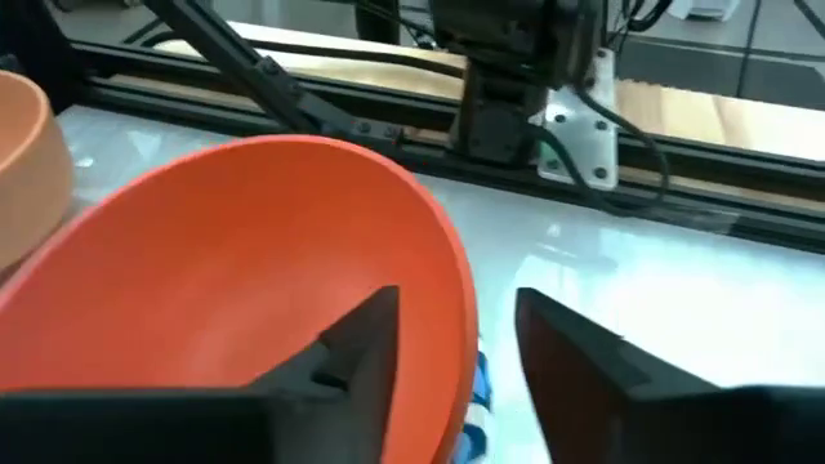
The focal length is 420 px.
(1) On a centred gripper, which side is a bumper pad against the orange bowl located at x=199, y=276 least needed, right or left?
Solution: Right.
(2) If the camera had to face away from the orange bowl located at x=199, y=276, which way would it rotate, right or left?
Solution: Right.
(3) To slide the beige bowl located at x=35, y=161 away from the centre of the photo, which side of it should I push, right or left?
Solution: Right.
